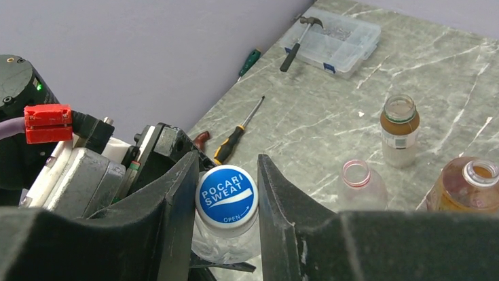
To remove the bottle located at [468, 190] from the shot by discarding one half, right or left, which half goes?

right

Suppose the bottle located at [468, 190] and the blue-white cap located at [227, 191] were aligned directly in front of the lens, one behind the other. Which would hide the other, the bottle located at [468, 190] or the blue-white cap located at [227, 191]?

the blue-white cap

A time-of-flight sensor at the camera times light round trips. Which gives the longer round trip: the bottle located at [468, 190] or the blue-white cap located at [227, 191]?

the bottle

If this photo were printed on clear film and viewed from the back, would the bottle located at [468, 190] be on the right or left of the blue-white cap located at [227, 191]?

left

